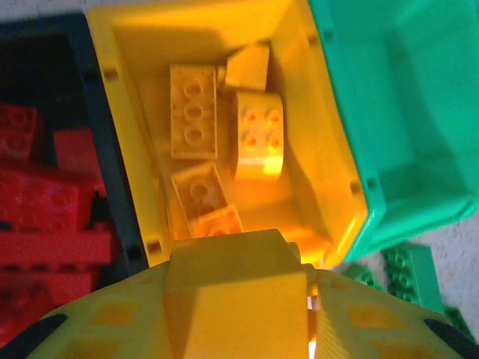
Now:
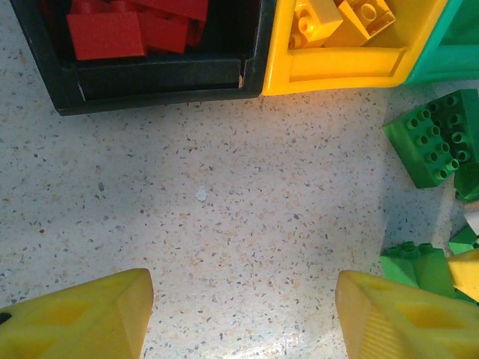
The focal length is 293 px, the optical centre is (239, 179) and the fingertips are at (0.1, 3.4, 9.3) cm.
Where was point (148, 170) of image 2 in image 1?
out of view
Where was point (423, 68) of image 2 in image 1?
[363, 246]
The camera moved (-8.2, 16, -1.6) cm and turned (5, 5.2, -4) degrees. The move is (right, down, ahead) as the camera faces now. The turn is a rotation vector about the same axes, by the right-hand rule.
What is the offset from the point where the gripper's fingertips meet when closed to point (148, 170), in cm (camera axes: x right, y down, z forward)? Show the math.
Same point in image 1: out of view, so can't triangulate
Depth by eye: about 19.3 cm
Right of the camera = (x - centre x) * depth / focal length = (148 - 239) * 19.3 / 293 = -6.0 cm
Down from the camera = (y - centre y) * depth / focal length = (170 - 179) * 19.3 / 293 = -0.6 cm
Offset = (right, down, depth) - fingertips = (-6.0, -0.6, 19.3) - (0.1, 3.4, 9.3) = (-6.1, -4.0, 10.0) cm
Between the fingers? no
